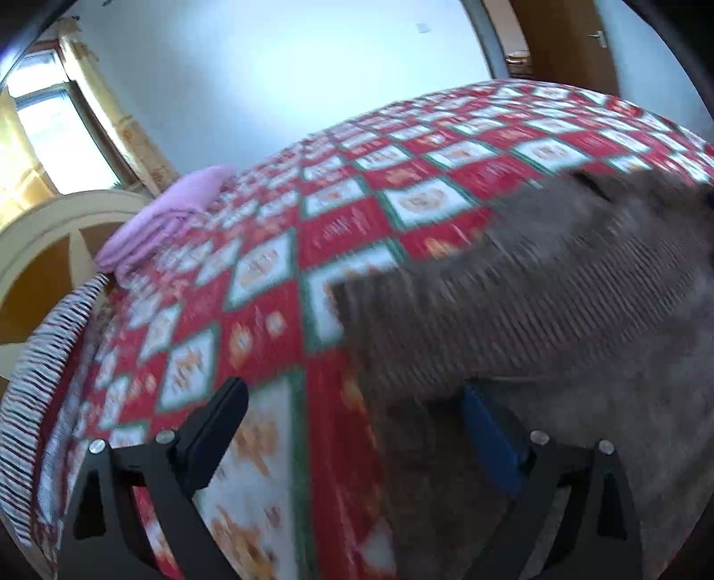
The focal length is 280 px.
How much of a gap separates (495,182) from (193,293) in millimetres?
413

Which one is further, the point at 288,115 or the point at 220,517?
the point at 288,115

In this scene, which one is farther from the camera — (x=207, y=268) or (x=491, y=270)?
(x=207, y=268)

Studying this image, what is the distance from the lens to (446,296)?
6.19 inches

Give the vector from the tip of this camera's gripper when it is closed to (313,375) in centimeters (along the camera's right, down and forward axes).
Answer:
(-2.3, 1.2, 4.5)

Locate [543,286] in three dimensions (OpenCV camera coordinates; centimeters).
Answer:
(11.3, -1.0, 12.9)

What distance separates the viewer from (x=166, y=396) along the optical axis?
228 millimetres

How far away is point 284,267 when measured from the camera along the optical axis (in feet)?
0.908

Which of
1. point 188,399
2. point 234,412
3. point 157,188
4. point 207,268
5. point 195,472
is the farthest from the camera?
point 157,188

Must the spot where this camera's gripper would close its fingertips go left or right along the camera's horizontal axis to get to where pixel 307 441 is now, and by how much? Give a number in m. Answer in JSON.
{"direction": "left", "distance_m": 0.024}

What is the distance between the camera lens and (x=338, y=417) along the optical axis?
14.7 centimetres

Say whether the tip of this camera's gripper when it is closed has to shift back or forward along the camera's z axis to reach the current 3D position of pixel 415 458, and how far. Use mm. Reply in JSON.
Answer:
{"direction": "back", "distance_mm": 21}

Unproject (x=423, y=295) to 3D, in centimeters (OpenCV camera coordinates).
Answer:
(4.6, -0.6, 16.5)

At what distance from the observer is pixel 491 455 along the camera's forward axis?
0.236 feet

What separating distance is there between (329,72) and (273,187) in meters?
1.507

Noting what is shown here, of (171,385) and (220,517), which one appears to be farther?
(171,385)

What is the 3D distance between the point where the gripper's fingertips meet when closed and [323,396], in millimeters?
41

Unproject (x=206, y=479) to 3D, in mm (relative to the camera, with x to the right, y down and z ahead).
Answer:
(-46, 57, 67)

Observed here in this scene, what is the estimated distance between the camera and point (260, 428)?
0.161m

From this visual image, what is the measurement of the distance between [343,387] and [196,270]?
375 millimetres

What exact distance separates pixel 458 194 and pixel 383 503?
0.918ft

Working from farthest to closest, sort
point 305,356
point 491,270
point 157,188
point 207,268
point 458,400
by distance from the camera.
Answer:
point 157,188
point 207,268
point 305,356
point 491,270
point 458,400

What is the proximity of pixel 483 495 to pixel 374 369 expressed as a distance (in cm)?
8.9

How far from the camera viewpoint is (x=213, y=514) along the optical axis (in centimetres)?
12.4

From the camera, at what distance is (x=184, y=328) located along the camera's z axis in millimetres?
298

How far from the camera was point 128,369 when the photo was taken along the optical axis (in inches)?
11.96

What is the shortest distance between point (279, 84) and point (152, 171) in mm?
986
